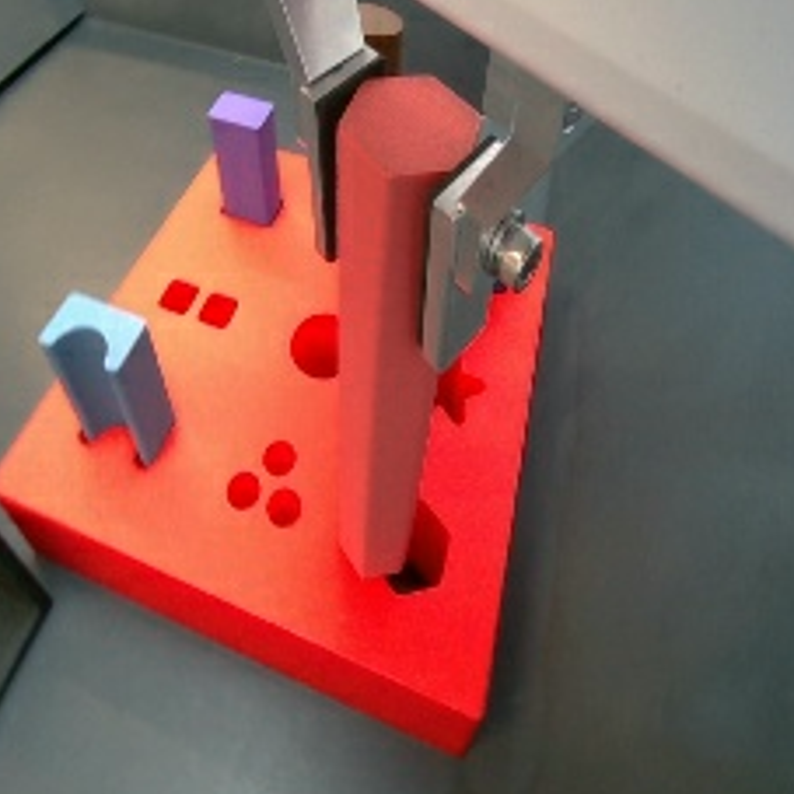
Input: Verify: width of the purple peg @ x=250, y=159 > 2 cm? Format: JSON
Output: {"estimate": true}
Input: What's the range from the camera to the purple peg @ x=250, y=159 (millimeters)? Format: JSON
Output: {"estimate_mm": 311}
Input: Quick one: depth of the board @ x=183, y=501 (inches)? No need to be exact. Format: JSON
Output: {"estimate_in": 10}
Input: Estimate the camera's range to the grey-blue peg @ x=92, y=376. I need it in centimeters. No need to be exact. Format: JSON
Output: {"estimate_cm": 24}
